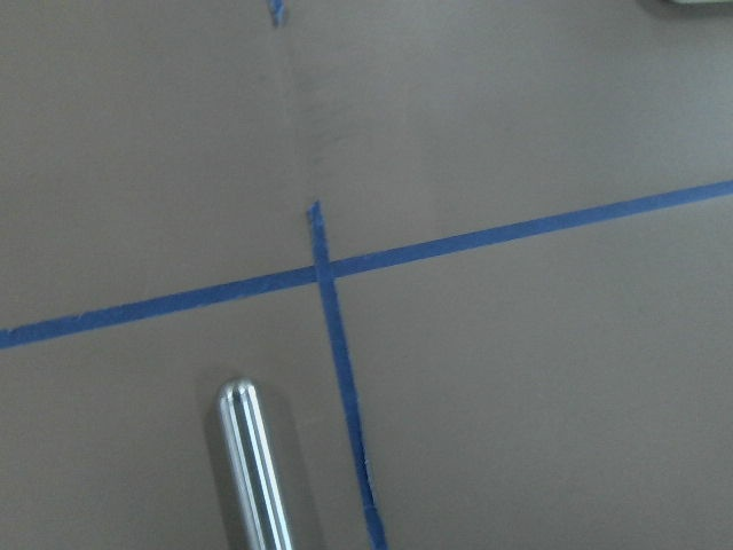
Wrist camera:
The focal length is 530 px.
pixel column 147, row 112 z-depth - 30 cm.
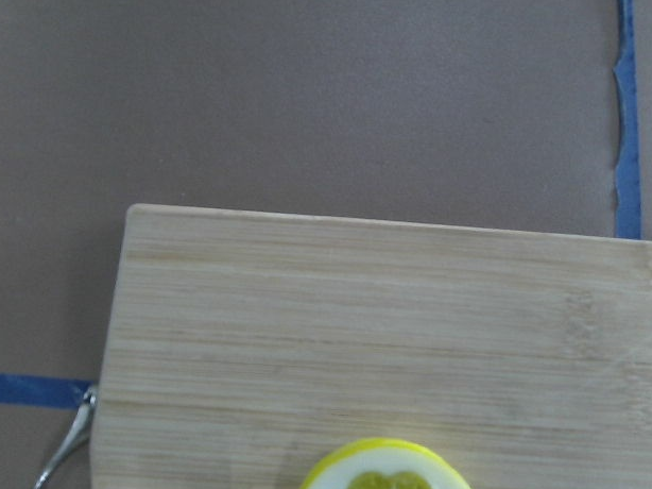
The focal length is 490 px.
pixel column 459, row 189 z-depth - 19 cm.
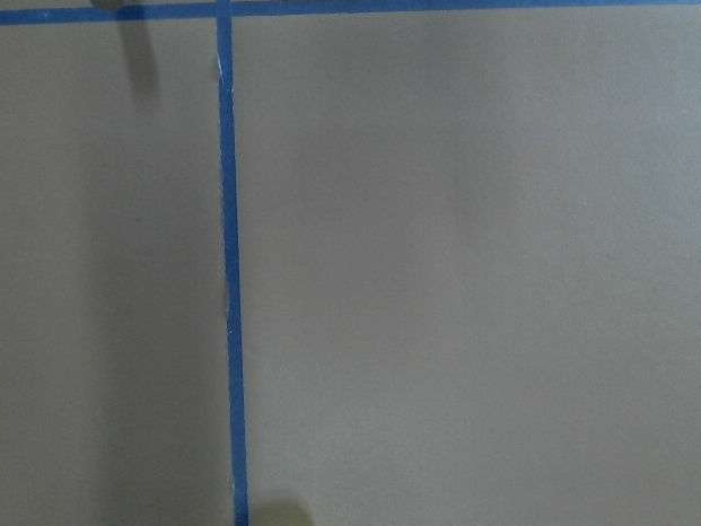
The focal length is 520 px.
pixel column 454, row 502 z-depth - 36 cm.
